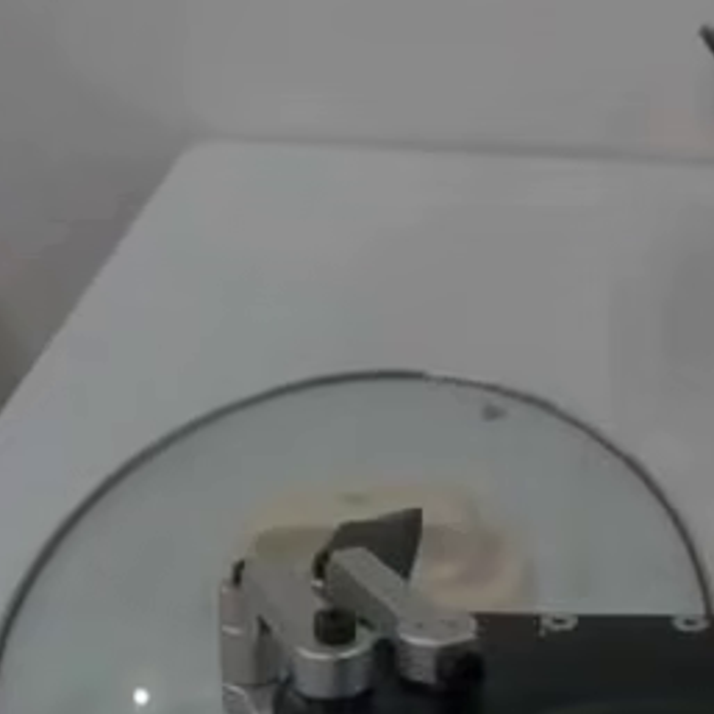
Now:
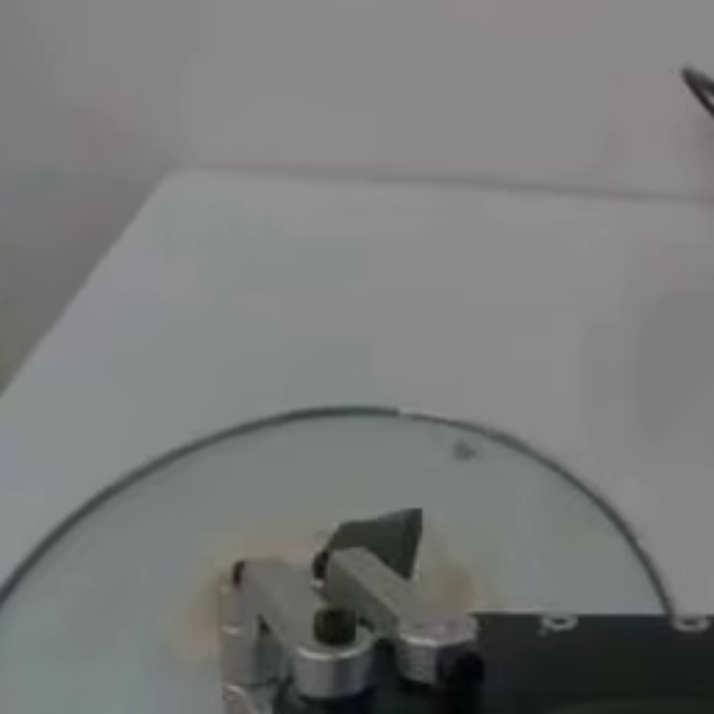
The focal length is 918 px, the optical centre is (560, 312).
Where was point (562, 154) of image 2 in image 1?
[580, 118]
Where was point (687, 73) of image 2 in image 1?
[706, 33]
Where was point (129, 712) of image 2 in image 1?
[165, 675]
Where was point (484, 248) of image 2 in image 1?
[505, 214]
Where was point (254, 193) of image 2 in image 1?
[273, 163]
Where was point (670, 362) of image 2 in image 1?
[694, 323]
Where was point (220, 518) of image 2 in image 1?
[253, 482]
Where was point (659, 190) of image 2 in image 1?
[678, 153]
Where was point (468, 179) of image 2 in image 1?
[486, 145]
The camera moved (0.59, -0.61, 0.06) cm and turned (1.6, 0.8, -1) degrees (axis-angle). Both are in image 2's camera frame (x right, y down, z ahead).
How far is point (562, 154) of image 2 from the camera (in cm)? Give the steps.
Match in image 1: (580, 118)
Lens distortion: small
With the camera's turn undone = (580, 118) rotated by (-1.6, -0.8, 1) degrees = (570, 145)
Parallax in y = 145 - 154 = -9 px, too small to triangulate
Estimated depth ≈ 67.4 cm
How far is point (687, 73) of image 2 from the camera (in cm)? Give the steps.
Match in image 1: (706, 33)
Lens distortion: small
With the camera's turn undone = (706, 33) rotated by (-1.6, -0.8, 1) degrees = (696, 64)
Parallax in x = 696 - 687 = 9 px, too small to triangulate
Estimated depth ≈ 62.4 cm
